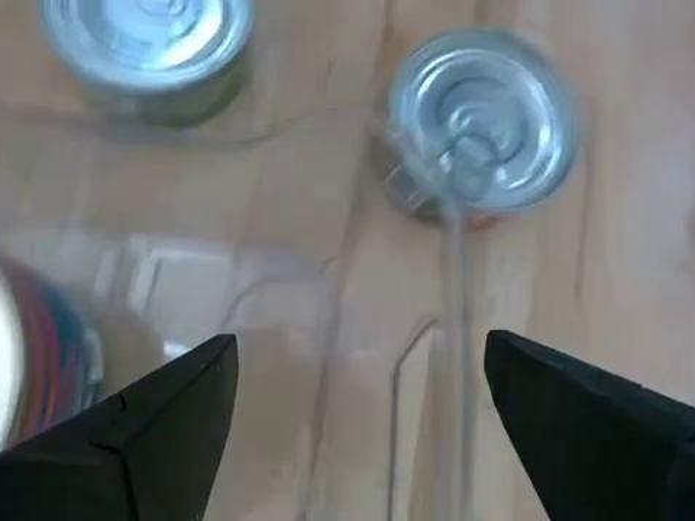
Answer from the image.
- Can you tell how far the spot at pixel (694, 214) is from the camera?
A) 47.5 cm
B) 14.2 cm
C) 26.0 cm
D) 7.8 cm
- C) 26.0 cm
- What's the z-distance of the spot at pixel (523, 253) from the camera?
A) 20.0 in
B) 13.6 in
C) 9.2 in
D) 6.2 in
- C) 9.2 in
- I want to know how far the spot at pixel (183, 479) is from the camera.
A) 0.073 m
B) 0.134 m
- A) 0.073 m
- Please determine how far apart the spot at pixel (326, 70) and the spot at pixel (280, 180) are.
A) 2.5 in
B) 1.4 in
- A) 2.5 in
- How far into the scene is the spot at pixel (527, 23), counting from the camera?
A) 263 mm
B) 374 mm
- A) 263 mm
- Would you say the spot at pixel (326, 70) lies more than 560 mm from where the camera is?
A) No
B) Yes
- A) No
